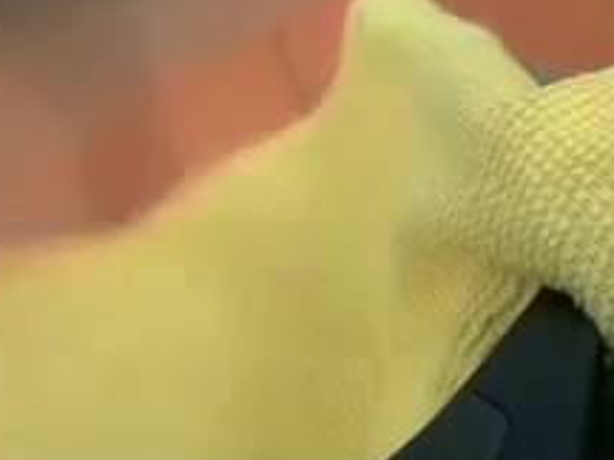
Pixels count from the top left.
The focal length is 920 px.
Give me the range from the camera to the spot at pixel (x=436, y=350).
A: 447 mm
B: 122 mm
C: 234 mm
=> B
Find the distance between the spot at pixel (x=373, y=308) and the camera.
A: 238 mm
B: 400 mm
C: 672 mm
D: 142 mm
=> D
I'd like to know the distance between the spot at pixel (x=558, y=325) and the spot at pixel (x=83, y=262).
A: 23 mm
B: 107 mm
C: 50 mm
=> B
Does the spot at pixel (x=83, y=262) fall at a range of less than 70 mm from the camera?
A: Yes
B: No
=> B
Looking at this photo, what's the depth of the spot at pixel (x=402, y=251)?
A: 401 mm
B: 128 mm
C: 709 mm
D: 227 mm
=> B
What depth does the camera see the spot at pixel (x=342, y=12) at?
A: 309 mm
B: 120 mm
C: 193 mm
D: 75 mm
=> A
